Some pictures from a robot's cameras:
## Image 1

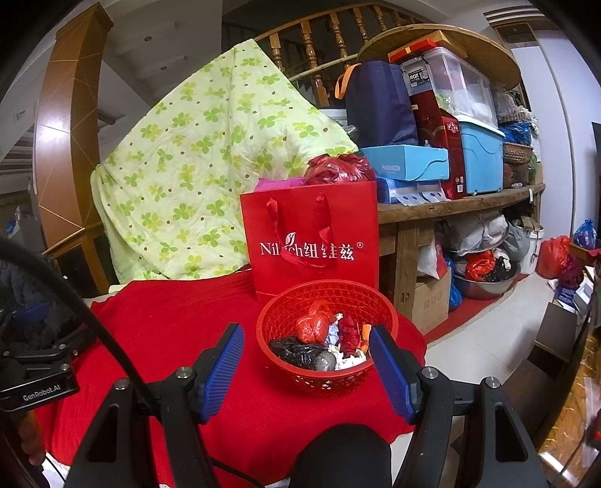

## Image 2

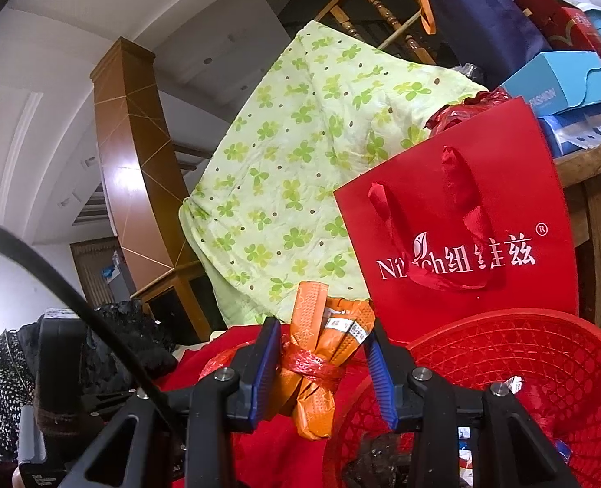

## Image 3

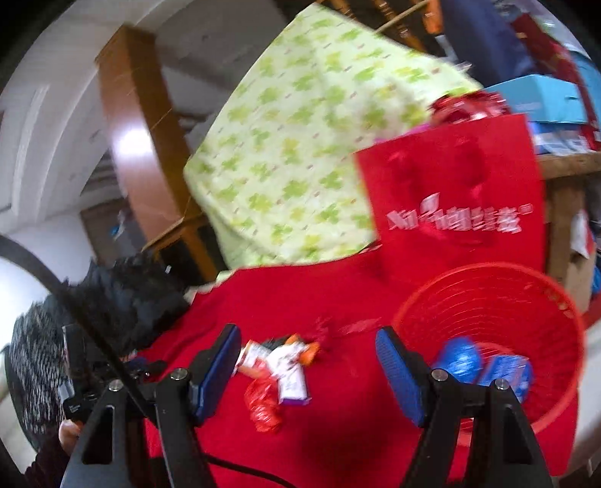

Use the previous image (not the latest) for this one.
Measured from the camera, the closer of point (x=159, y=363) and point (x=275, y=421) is point (x=275, y=421).
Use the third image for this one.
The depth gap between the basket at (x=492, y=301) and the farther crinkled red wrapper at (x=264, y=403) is 63 mm.
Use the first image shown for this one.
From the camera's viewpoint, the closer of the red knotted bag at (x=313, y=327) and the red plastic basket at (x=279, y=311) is the red knotted bag.
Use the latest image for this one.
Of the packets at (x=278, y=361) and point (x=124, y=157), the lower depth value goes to the packets at (x=278, y=361).
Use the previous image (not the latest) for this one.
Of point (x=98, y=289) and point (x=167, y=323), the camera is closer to point (x=167, y=323).
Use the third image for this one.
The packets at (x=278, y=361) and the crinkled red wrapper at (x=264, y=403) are 83 mm apart.
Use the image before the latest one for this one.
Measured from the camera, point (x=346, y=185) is 419 mm away.
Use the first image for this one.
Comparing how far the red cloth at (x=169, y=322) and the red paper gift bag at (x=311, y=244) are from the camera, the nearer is the red paper gift bag.
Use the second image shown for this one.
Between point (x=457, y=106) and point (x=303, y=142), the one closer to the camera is point (x=457, y=106).
